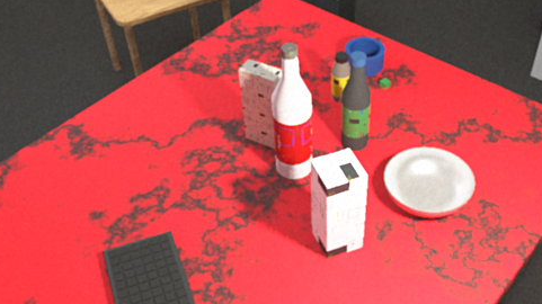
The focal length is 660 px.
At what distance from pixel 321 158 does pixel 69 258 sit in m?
0.51

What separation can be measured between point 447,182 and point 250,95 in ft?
1.46

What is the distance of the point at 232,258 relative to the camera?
48.69 inches

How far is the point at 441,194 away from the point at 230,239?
43.2 centimetres

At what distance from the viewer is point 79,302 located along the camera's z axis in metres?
1.19

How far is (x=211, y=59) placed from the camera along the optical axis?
169.3 cm

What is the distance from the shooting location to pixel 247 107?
1405 millimetres

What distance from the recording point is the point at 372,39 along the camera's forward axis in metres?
1.64

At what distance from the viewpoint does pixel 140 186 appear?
1385 mm

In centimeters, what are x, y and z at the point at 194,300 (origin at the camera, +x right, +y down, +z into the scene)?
(-13.3, 25.9, 116.1)

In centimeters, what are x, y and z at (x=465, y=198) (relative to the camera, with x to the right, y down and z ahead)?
(38.2, 9.1, 126.8)

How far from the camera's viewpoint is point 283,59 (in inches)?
47.31

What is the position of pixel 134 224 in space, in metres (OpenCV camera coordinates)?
(-0.264, 0.142, 1.311)

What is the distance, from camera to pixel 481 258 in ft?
3.94

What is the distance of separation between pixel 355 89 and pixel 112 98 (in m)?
0.61

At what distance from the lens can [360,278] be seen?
118.5 cm
